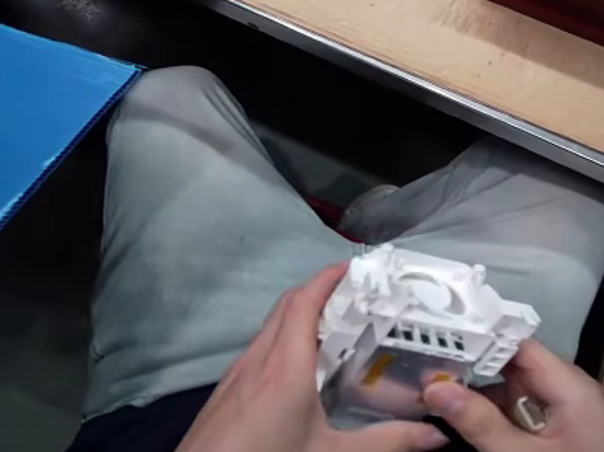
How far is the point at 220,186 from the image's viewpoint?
1.470 ft

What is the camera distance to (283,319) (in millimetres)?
280

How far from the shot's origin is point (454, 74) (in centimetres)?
31.4

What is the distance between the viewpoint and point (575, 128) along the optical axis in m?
0.32

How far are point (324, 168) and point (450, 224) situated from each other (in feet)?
1.79

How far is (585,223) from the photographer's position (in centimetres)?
44.0

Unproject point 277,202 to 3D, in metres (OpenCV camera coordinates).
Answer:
(-0.023, -0.030, 0.476)

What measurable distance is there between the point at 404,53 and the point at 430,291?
7.94 inches

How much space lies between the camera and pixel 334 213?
863 mm

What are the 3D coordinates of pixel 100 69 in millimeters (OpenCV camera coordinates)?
(-114, -112, 259)

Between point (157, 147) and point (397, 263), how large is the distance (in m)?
0.29

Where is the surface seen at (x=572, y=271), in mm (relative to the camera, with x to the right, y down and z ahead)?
(233, 51, 445)

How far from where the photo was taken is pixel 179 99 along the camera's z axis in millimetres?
478

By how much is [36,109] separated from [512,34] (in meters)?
0.32

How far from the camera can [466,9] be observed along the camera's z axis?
0.31 metres

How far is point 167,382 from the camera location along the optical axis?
1.347 ft
